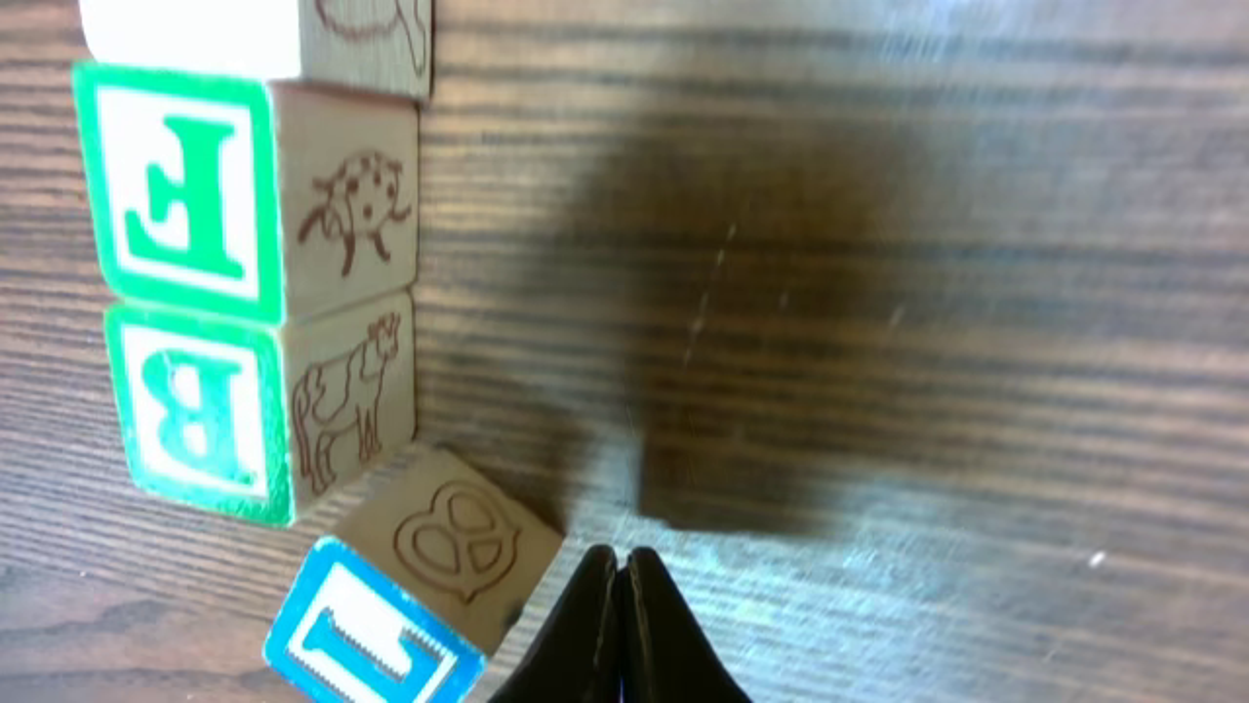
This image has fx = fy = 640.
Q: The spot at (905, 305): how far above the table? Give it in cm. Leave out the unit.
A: 0.0
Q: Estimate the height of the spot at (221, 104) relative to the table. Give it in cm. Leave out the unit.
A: 3.0
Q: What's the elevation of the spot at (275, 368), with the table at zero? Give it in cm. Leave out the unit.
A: 3.0
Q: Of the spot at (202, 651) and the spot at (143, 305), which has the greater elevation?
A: spot at (143, 305)
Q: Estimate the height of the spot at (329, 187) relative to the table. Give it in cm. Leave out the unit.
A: 2.1
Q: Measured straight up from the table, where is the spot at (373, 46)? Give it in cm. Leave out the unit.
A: 1.5
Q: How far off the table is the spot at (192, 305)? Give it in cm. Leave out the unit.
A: 3.0
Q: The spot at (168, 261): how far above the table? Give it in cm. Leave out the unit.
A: 3.0
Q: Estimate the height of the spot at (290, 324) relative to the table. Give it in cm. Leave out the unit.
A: 2.8
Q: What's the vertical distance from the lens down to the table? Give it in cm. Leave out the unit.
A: 9.3
